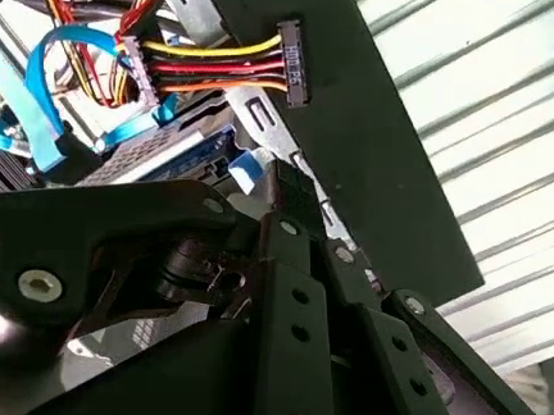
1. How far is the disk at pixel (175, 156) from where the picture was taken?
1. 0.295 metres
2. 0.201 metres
2
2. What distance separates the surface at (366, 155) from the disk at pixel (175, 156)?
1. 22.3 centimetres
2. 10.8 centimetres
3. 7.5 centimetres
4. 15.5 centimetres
3
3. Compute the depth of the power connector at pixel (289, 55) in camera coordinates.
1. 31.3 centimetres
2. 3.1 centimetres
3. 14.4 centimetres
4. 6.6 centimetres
3
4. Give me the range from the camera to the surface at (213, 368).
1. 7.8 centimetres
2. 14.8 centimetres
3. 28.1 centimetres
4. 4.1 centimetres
1
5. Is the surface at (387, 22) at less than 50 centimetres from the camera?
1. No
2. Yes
2
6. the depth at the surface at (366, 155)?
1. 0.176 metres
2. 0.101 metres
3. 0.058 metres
1
